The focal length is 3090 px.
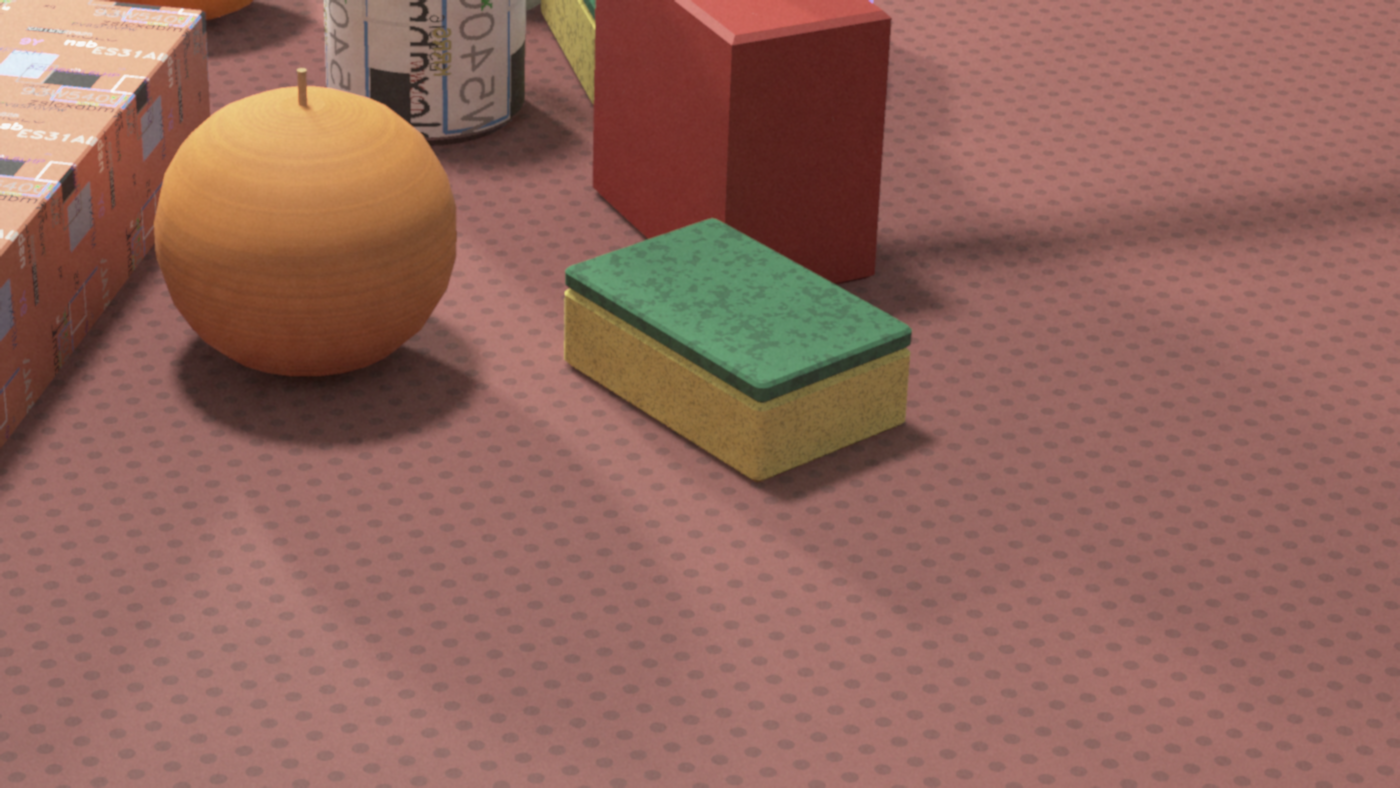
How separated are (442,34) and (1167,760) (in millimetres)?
383

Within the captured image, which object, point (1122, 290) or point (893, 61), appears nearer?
point (1122, 290)

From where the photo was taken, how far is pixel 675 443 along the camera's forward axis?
846mm

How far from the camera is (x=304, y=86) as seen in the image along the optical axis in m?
0.84

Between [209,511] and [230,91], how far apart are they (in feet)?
0.89

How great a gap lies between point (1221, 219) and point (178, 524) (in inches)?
14.24

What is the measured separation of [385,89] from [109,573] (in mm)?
265

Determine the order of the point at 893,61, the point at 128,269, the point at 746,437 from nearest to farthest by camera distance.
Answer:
1. the point at 746,437
2. the point at 128,269
3. the point at 893,61

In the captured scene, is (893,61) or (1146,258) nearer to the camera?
(1146,258)

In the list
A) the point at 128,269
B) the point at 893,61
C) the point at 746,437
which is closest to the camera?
the point at 746,437

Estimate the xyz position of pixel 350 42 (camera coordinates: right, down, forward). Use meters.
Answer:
(-0.113, -0.114, 0.997)

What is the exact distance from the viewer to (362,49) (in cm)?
99.5

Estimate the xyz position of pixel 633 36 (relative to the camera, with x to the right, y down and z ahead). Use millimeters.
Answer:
(-20, -108, 931)

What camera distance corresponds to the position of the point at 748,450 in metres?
0.82

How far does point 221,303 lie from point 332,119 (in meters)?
0.06

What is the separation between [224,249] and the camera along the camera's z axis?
828 mm

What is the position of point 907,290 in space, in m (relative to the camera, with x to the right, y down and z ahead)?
(0.063, -0.031, 0.931)

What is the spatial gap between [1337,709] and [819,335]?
17.8 cm

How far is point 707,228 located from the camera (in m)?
0.89

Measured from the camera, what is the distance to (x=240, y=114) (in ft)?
2.77

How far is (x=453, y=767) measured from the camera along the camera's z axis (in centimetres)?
71.3

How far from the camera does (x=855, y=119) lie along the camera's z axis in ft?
2.97
